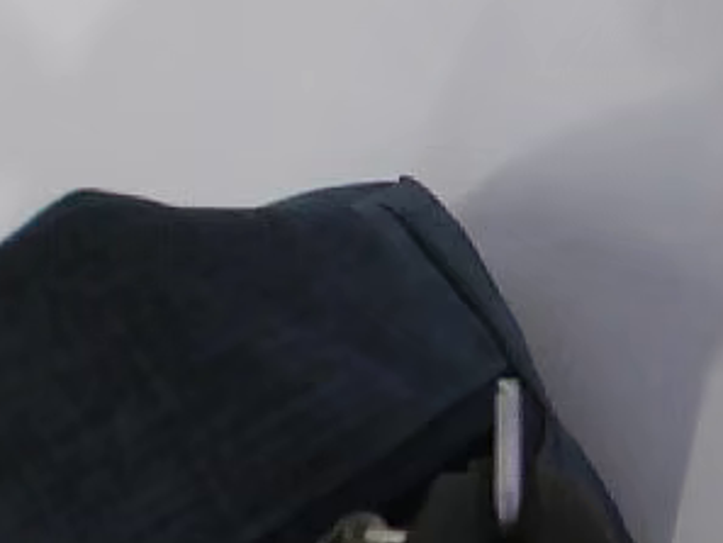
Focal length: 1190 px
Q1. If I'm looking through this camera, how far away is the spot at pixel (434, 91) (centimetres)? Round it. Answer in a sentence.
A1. In this image, the depth of the spot at pixel (434, 91) is roughly 35 centimetres.

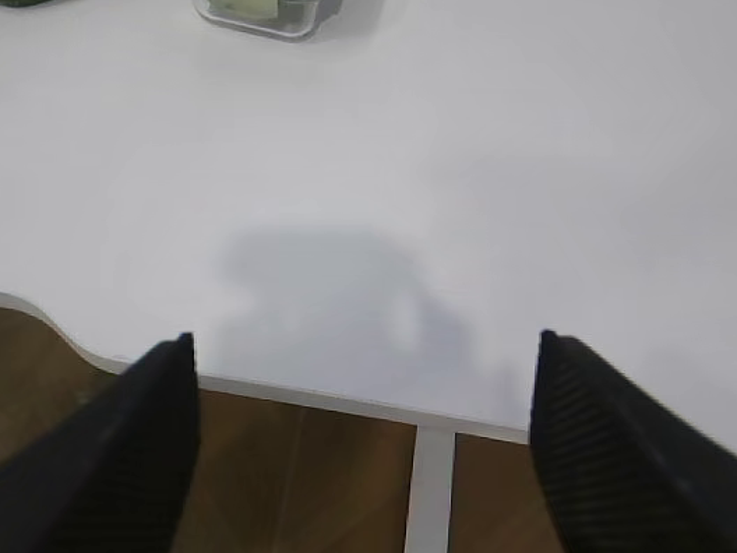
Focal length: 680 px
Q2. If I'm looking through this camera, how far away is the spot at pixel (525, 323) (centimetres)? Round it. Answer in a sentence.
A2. In this image, the depth of the spot at pixel (525, 323) is roughly 36 centimetres.

